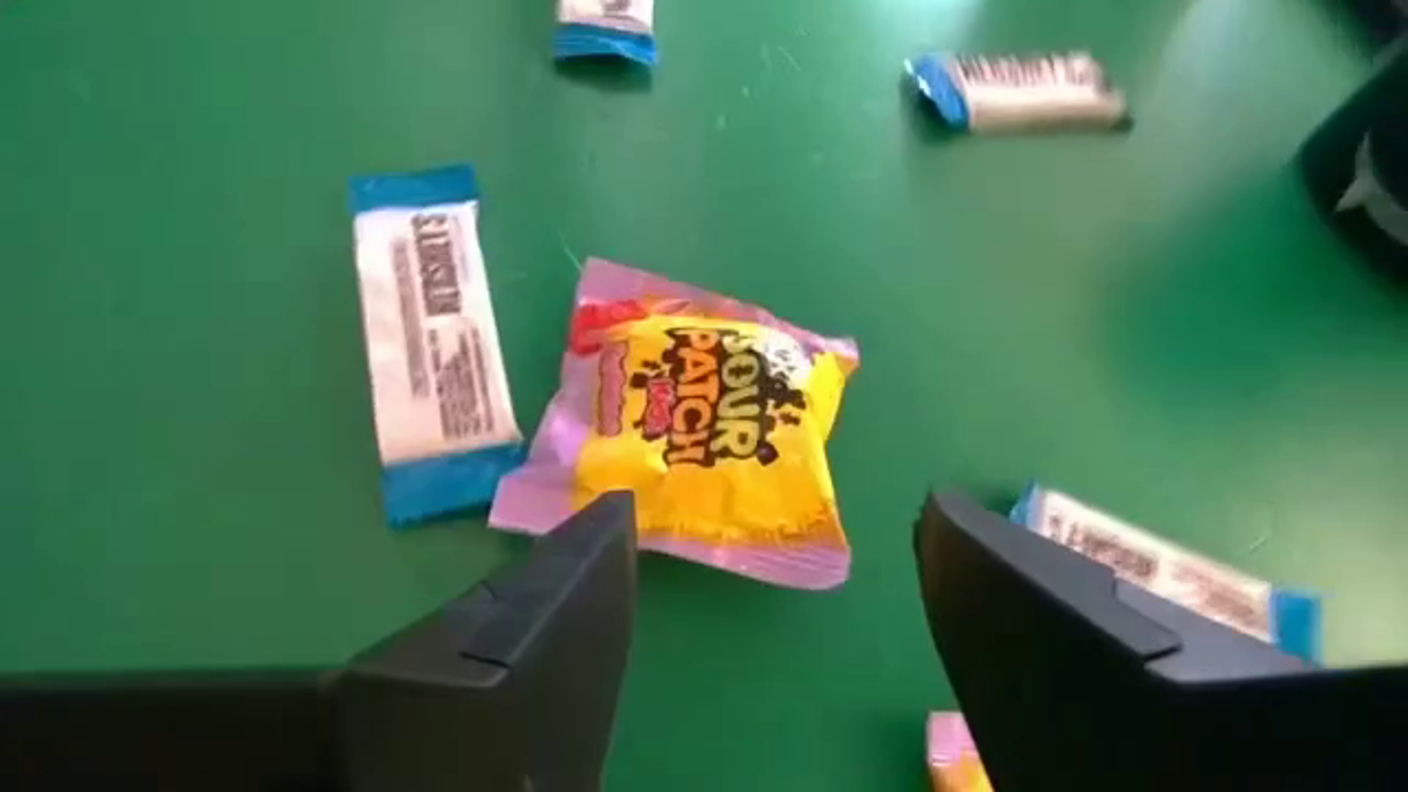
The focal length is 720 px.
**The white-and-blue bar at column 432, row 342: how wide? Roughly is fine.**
Approximately 3 centimetres

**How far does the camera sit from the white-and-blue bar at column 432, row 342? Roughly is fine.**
Approximately 17 centimetres

